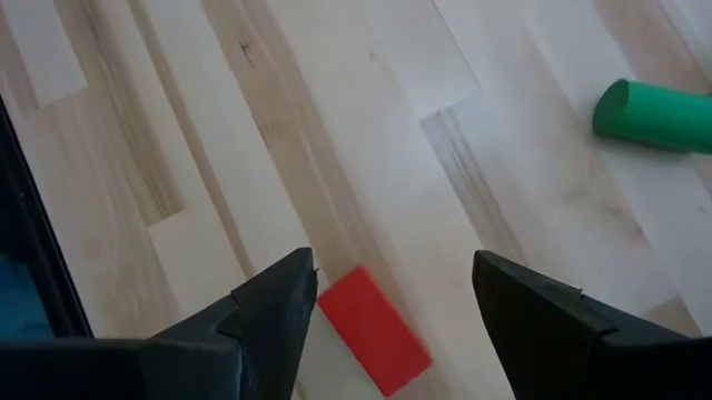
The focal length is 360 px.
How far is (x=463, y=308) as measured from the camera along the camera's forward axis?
206 mm

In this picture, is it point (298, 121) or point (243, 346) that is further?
point (298, 121)

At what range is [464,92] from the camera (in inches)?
8.56

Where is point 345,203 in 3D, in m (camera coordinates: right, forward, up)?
(-0.010, 0.213, -0.001)

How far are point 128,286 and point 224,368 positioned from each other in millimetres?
198

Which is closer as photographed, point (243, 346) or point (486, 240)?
point (243, 346)

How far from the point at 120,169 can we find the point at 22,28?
0.115 meters

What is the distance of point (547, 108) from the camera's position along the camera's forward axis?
21.5 centimetres

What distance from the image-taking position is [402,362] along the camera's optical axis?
176mm

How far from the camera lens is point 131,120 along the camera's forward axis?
0.222 metres

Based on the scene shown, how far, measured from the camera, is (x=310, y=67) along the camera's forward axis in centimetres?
22.2

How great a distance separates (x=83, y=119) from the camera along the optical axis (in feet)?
0.730

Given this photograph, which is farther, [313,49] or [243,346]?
[313,49]

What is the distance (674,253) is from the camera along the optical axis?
20.5 centimetres

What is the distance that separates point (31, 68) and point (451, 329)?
0.305m

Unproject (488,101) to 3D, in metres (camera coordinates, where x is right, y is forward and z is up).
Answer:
(0.076, 0.217, 0.060)

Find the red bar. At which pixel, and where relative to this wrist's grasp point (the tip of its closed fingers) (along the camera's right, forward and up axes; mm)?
(373, 329), offset (-5, 69, -44)

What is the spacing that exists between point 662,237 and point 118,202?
12.68 inches
